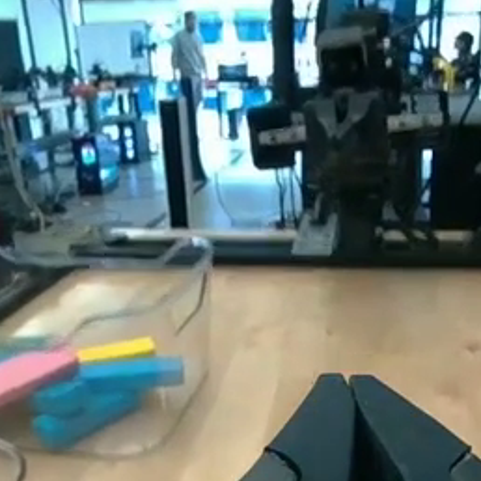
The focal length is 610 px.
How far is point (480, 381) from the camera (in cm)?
48.2
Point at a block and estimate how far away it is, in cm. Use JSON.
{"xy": [62, 431], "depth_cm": 40.9}
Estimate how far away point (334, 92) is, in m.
0.564
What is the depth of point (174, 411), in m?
0.453
